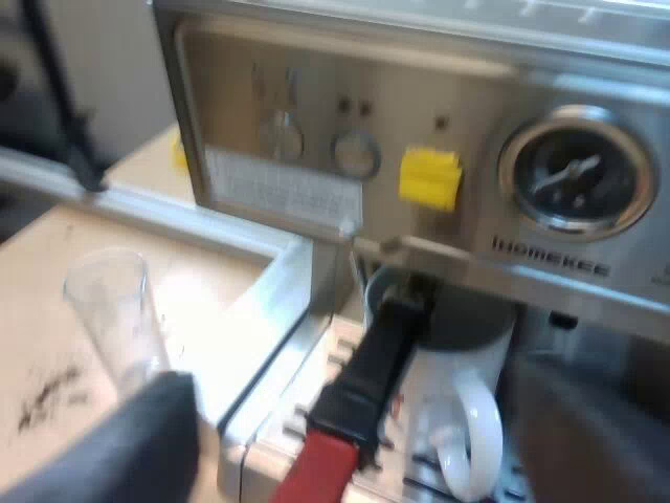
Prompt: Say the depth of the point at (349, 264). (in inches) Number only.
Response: 16.7

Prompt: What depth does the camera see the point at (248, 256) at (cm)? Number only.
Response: 57.9

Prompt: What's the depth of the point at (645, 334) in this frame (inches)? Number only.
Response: 8.8

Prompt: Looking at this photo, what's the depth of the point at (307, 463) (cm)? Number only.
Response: 22.2

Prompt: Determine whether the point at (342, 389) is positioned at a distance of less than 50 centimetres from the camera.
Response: Yes.

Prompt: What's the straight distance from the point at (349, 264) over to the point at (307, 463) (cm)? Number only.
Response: 21.4

